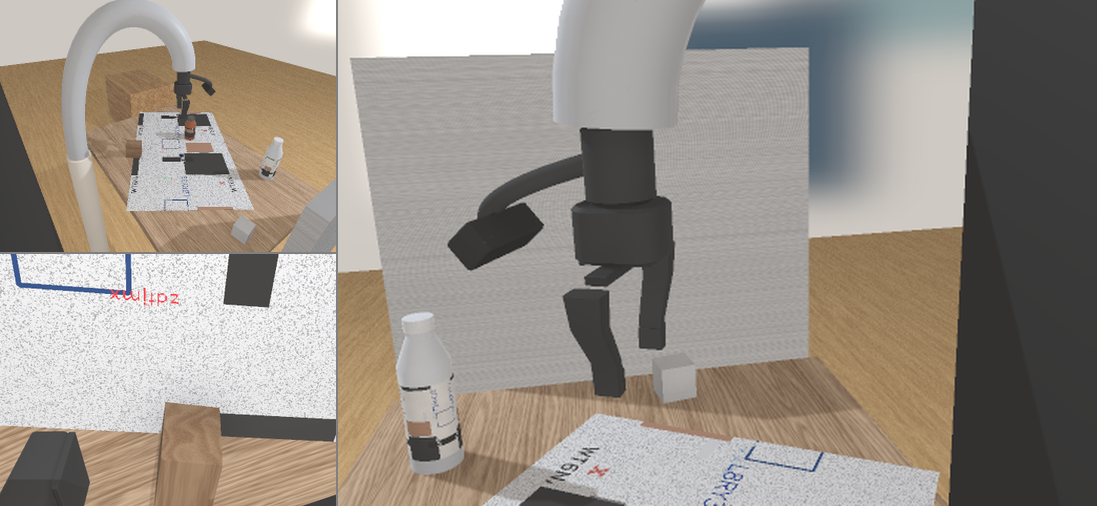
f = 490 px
> Determine the distance from the spot at pixel 333,378 to the block located at 188,461. Round it.
Close to 12 cm.
> Depth-wise, which is further back, the spot at pixel 4,387 or the spot at pixel 286,262?
The spot at pixel 4,387, it's more distant.
> Which one is farther, camera-wise: the spot at pixel 241,259 or the spot at pixel 333,378?
I'd go with the spot at pixel 333,378.
> Is the spot at pixel 95,441 nearer to the point the photo was taken from than the spot at pixel 89,299? Write 1 for yes and 0 for no.
0
